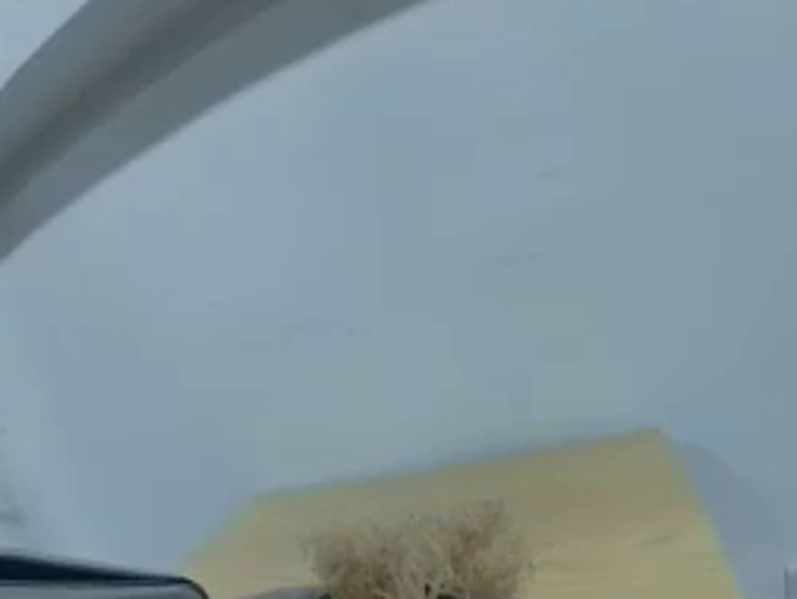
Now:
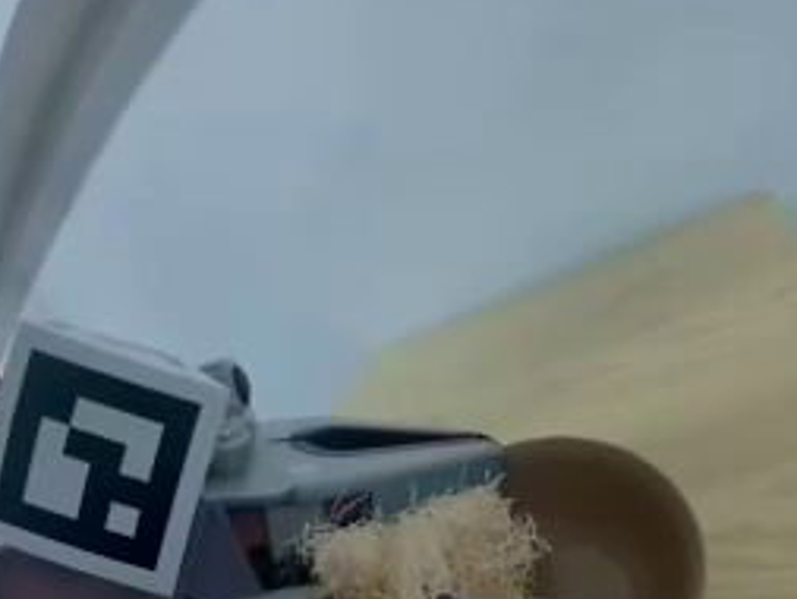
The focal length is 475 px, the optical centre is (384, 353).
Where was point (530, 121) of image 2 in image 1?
[460, 323]
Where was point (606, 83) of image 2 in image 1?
[535, 307]
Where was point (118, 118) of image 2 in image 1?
[83, 192]
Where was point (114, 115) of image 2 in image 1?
[81, 188]
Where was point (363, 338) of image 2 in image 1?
[255, 479]
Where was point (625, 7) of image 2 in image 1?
[567, 244]
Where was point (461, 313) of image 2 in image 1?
[355, 480]
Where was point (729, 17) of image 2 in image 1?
[657, 271]
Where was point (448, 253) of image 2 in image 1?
[357, 422]
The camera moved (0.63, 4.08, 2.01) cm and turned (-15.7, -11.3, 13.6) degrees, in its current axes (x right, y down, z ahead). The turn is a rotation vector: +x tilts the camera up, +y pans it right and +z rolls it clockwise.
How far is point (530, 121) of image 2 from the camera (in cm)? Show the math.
Same point in image 1: (460, 323)
Lens distortion: too large to triangulate
Estimated depth ≈ 48.3 cm
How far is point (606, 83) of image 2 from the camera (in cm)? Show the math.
Same point in image 1: (535, 307)
Lens distortion: too large to triangulate
Estimated depth ≈ 43.0 cm
